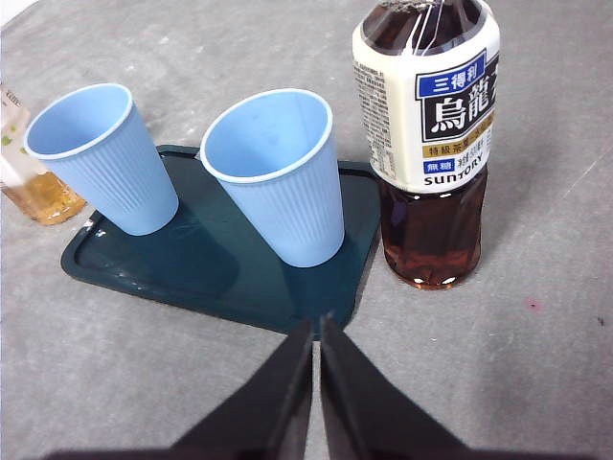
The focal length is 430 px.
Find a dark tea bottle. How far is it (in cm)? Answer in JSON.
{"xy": [424, 53], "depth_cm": 16.7}
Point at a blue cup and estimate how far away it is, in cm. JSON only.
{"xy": [92, 128], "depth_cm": 35.0}
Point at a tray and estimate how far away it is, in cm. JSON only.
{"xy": [207, 264], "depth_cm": 34.2}
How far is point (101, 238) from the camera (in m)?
0.386
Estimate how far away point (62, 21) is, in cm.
72.9
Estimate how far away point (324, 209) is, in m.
0.277
